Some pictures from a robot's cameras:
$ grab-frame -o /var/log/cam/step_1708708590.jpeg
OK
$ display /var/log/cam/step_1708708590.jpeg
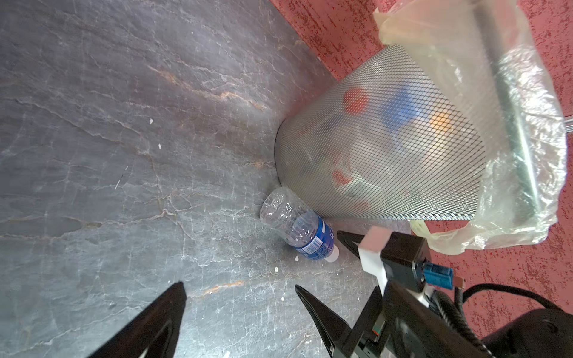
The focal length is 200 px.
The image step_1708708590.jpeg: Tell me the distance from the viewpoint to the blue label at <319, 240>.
31.0 centimeters
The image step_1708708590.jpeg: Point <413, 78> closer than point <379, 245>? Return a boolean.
False
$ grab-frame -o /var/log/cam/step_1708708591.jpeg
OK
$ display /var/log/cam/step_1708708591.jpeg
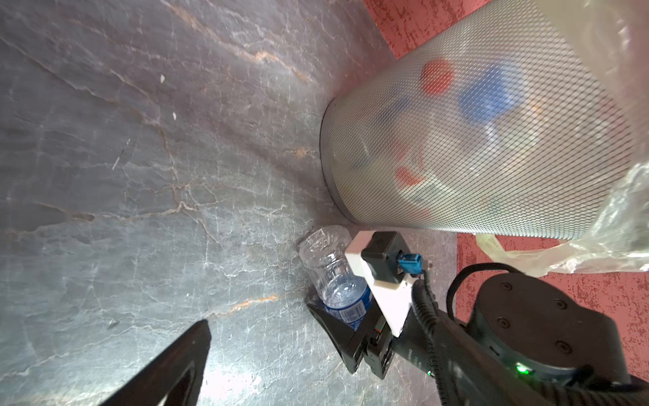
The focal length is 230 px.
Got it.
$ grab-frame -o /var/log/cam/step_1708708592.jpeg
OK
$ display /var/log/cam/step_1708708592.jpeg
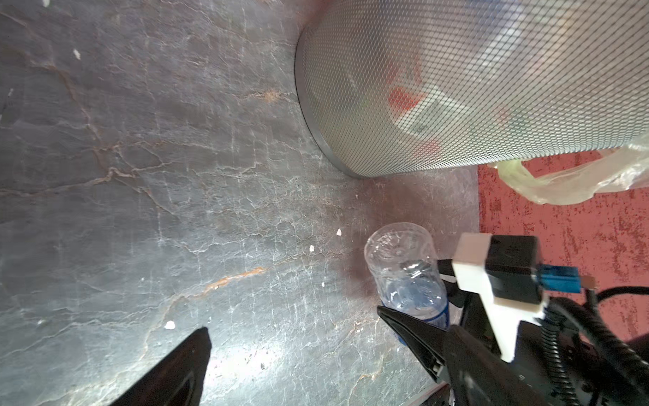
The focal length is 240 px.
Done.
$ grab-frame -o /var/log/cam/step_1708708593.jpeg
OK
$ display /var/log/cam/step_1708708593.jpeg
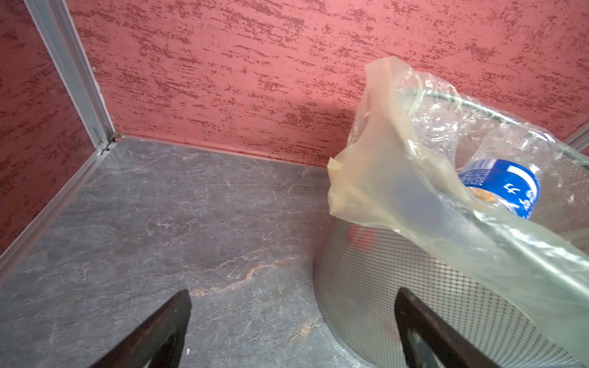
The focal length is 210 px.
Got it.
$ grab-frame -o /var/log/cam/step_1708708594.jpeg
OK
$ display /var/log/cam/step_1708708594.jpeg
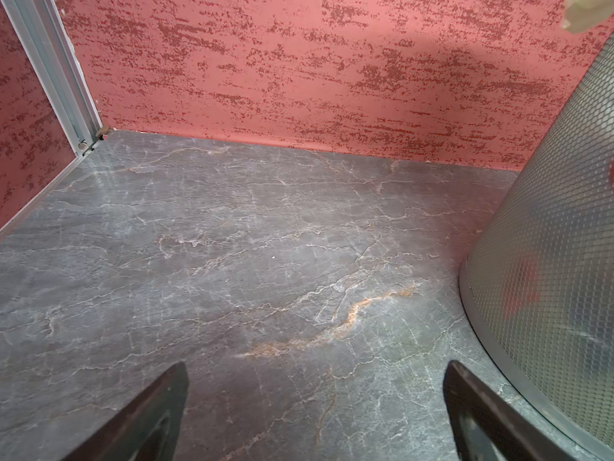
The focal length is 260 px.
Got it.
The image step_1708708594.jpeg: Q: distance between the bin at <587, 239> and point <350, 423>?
17.8 centimeters
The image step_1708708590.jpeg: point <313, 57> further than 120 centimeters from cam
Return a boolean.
False
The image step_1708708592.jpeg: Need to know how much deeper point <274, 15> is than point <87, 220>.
11.2 centimeters
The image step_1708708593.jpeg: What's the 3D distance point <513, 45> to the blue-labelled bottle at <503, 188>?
40.9 centimeters
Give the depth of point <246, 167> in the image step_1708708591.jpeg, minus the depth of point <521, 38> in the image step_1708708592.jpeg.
10.2 centimeters
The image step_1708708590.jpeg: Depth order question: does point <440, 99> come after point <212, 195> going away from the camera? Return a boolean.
False
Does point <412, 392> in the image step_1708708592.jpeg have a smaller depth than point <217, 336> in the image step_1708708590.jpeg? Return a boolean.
False
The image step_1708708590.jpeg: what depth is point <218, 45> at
32.3 centimeters
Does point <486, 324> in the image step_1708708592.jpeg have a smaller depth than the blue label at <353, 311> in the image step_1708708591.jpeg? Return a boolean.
True
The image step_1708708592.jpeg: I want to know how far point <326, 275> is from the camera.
28.6 centimeters
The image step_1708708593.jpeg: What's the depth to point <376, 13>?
35.4 centimeters
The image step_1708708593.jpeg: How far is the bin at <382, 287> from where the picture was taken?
21.5 centimeters
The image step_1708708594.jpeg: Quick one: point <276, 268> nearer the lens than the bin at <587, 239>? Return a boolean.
False
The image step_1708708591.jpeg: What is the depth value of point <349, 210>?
33.4 centimeters
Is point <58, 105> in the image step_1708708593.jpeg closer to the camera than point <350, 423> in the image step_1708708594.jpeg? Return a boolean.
False
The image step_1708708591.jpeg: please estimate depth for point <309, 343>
28.8 centimeters
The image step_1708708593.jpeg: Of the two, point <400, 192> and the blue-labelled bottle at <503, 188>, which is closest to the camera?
Point <400, 192>
